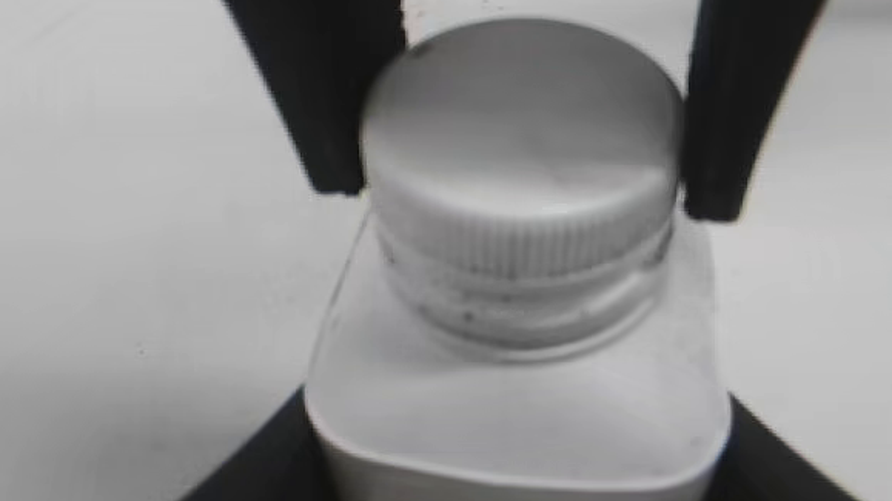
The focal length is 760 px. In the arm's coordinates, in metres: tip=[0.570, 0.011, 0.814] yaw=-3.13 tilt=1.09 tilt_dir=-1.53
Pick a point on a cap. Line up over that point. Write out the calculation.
Cap: at (524, 164)
Spot straight below the gripper: (510, 437)
Error right in the picture ≈ 0.004 m
Error up in the picture ≈ 0.001 m
Picture right, in the arm's axes = (cos(yaw), sin(yaw)) = (cos(-3.13), sin(-3.13)) = (-1.000, -0.012)
Picture up, in the arm's axes = (-sin(yaw), cos(yaw)) = (0.012, -1.000)
Move = error right × picture right + error up × picture up = 0.004 × (-1.000, -0.012) + 0.001 × (0.012, -1.000) = (-0.004, -0.001) m
New position = tip + move = (0.570, 0.011) + (-0.004, -0.001) = (0.566, 0.010) m
Length of the move = √((-0.004)² + (-0.001)²) = 0.004 m
Already lined up (within 0.02 m)? 0.004 < 0.02, so yes
